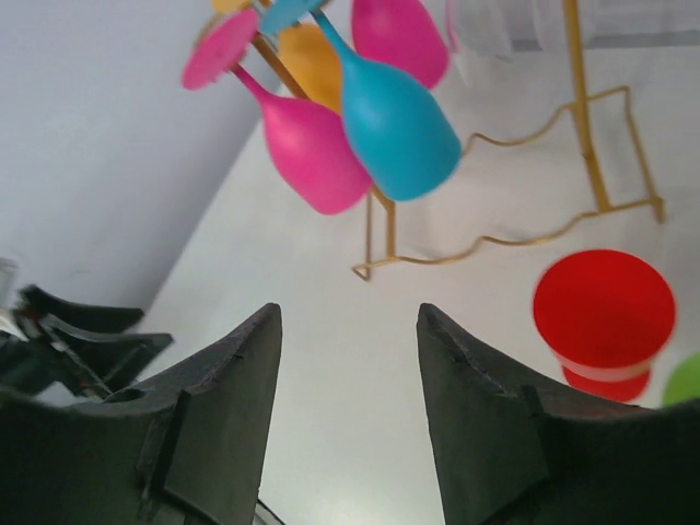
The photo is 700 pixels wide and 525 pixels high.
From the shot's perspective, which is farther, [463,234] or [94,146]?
[94,146]

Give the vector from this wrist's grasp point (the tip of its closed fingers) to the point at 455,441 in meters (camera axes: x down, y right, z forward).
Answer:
(0.024, 0.025, -0.053)

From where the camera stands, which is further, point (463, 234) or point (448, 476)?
point (463, 234)

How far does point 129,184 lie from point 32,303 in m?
0.415

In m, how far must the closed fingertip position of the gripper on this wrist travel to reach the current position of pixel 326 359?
0.432

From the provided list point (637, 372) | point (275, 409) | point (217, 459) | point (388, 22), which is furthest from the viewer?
point (275, 409)

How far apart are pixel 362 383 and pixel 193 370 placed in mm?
458

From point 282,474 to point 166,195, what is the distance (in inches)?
22.76

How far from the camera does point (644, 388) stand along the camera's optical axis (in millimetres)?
383

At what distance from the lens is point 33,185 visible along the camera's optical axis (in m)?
0.672

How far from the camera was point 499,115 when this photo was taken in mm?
589

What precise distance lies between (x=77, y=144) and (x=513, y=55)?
70.6 cm

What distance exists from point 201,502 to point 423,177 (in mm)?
302

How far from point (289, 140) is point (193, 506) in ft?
1.037

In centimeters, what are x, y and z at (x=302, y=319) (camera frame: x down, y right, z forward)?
(8.2, -7.3, 61.3)

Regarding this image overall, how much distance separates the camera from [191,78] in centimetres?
30.9

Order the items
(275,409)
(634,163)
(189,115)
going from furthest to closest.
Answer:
(189,115) → (275,409) → (634,163)

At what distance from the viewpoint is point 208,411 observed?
72mm

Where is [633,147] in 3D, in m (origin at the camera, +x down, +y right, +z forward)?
(-0.130, 0.317, 0.479)

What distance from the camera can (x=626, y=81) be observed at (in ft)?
1.698

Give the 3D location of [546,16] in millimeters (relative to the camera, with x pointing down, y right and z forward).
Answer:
(-338, 266, 583)

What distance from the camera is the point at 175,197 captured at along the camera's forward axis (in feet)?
2.807

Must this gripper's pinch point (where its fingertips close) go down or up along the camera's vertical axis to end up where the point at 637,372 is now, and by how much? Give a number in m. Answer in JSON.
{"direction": "down", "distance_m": 0.056}

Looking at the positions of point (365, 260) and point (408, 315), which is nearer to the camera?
point (408, 315)

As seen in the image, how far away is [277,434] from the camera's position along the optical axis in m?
0.556

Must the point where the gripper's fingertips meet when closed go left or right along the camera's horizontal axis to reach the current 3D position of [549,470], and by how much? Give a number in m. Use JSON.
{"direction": "right", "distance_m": 0.027}

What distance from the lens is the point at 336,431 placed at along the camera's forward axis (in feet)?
1.693
